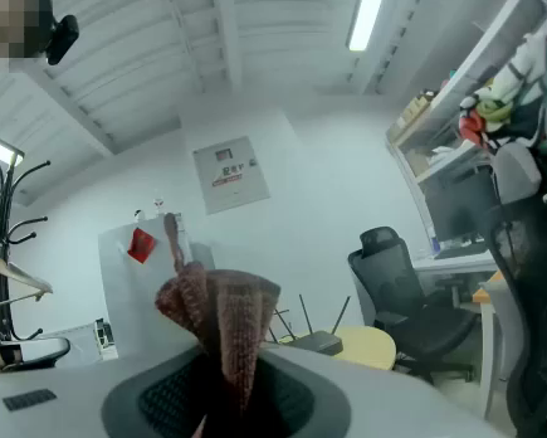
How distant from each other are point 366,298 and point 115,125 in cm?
278.2

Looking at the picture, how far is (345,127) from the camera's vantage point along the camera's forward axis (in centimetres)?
196.5

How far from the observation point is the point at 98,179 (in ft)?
4.93

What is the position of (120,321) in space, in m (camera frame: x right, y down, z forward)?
(-0.758, 0.511, 0.663)

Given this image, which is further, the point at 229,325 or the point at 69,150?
the point at 69,150

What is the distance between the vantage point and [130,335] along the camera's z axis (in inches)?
25.96

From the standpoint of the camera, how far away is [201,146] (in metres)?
1.45

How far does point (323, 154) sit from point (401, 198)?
2.888 feet

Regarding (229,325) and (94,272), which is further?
(94,272)

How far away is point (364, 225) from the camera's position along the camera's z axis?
5.393 ft

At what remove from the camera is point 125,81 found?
1.16 metres

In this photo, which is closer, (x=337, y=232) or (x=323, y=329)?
(x=323, y=329)

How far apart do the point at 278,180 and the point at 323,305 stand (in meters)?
0.94

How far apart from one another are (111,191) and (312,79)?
99.63 inches

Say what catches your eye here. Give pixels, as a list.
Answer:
- cloth (221, 303)

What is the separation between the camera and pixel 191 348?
74 mm

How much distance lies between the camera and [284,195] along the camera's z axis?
1399mm

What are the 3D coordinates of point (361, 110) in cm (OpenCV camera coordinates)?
(106.4, -127.4, 209.8)
